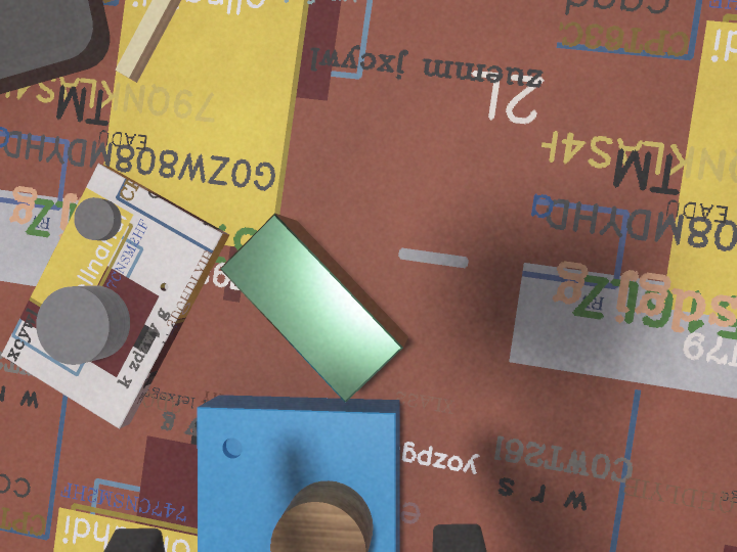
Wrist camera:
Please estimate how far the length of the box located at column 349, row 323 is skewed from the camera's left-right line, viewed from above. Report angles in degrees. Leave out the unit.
46

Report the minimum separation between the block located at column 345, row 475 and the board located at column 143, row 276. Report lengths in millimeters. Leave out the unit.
34

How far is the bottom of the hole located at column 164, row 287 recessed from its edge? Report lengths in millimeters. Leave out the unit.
5

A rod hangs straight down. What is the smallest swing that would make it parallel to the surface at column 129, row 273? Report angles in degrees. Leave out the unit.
90

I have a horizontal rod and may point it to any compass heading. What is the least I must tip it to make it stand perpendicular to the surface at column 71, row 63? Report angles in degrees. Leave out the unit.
1

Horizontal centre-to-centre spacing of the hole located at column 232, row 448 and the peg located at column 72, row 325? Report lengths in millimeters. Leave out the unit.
95

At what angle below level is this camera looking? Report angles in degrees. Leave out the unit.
83

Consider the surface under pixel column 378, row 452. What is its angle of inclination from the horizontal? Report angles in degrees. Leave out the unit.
0

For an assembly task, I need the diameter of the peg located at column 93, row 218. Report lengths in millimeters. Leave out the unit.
21

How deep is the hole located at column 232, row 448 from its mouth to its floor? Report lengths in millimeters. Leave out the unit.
5

